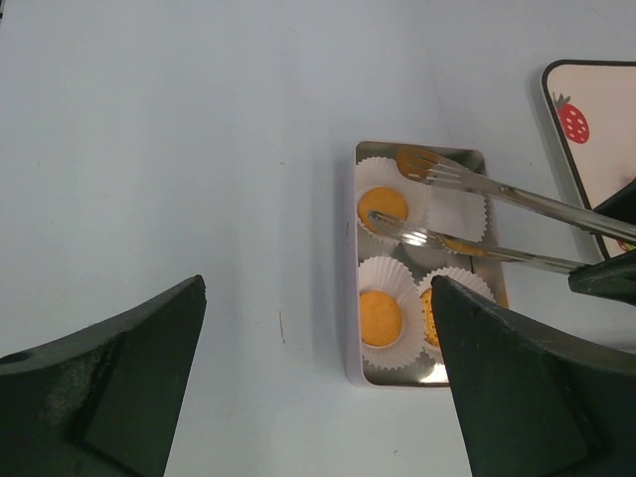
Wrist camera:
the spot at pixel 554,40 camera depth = 458 millimetres.
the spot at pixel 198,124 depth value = 355 millimetres.
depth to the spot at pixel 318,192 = 347 millimetres.
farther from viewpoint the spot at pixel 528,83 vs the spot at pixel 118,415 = The spot at pixel 528,83.
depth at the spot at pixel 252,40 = 397 millimetres.
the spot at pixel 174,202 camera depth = 326 millimetres.
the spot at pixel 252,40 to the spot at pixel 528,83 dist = 304 millimetres.
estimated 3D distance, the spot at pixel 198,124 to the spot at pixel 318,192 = 127 millimetres.
